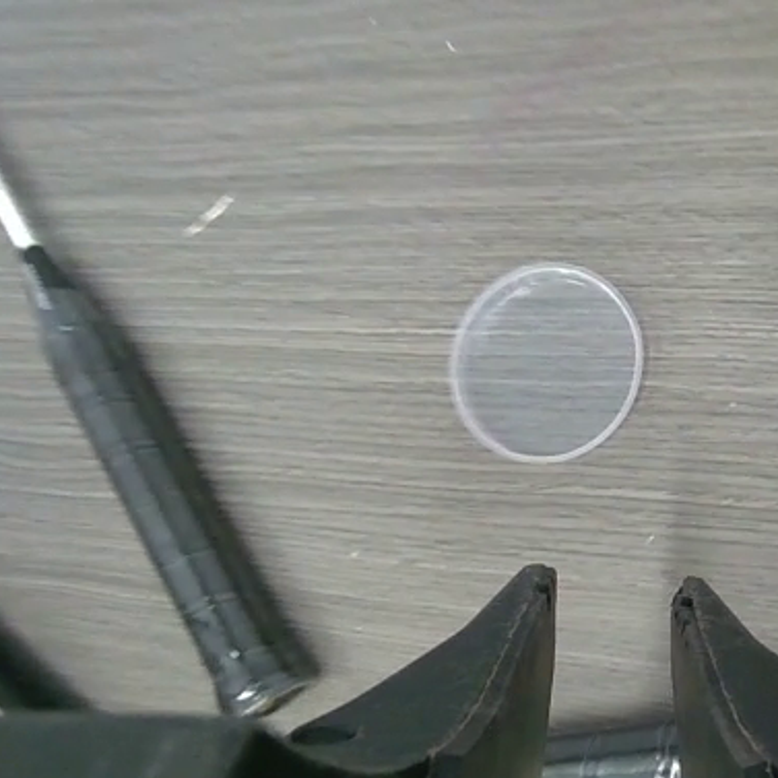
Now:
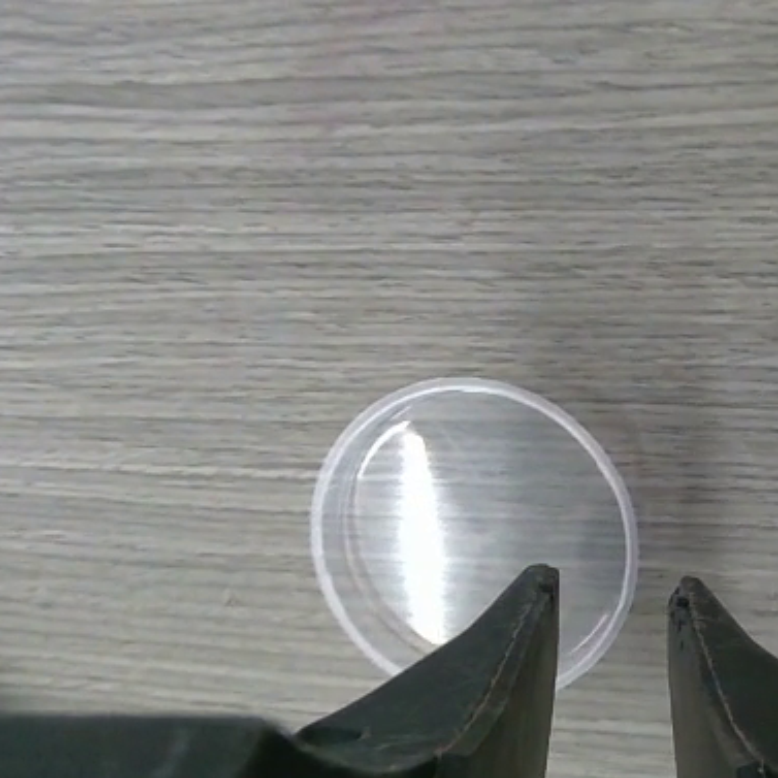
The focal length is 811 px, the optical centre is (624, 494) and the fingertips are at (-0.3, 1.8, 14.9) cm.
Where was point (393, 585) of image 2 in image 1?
[494, 399]
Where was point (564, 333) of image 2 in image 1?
[612, 248]
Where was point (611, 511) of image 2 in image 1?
[631, 350]
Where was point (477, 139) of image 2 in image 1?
[574, 148]
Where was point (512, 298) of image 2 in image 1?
[585, 230]
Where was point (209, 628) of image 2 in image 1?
[373, 430]
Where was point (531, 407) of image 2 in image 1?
[589, 289]
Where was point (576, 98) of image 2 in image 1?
[629, 127]
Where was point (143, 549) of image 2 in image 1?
[343, 380]
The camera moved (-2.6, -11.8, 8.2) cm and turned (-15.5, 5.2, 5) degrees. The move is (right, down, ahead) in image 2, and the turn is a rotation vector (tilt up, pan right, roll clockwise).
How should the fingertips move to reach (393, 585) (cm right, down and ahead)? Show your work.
Same point in image 1: (494, 399)
Lens distortion: small
Without the rotation = (494, 399) rotated by (15.5, -5.2, -5) degrees = (386, 176)
Disparity in y = 176 - 585 = -409 px
Pixels from centre = 176 - 494 = -318 px
Depth = (focal length * move down - pixels from centre * move ahead) / disparity = (811 * (-11.8) - (-318) * 8.2) / (-409) = (-9569.8 - (-2607.6)) / (-409) = -6962.2 / (-409) = 17.0 cm
Right of the camera = (x - centre x) * depth / focal length = (393 - 624) * 17.0 / 811 = -4.8 cm
Down from the camera = (y - centre y) * depth / focal length = (585 - 494) * 17.0 / 811 = 1.9 cm
From the fingertips = (right, down, depth) - fingertips = (-4.8, 1.9, 17.0) - (-0.3, 1.8, 14.9) = (-4.5, 0.1, 2.1) cm
Is that point where the fingertips would close? maybe
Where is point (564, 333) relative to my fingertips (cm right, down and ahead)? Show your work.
Same point in image 1: (612, 248)
Lens distortion: small
Without the rotation = (612, 248) rotated by (15.5, -5.2, -5) degrees = (496, -17)
Disparity in y = -17 - 333 = -350 px
Pixels from centre = -17 - 494 = -511 px
Depth = (focal length * move down - pixels from centre * move ahead) / disparity = (811 * (-11.8) - (-511) * 8.2) / (-350) = (-9569.8 - (-4190.2)) / (-350) = -5379.6 / (-350) = 15.4 cm
Right of the camera = (x - centre x) * depth / focal length = (564 - 624) * 15.4 / 811 = -1.1 cm
Down from the camera = (y - centre y) * depth / focal length = (333 - 494) * 15.4 / 811 = -3.1 cm
From the fingertips = (right, down, depth) - fingertips = (-1.1, -3.1, 15.4) - (-0.3, 1.8, 14.9) = (-0.8, -4.9, 0.5) cm
Is that point where the fingertips would close? no
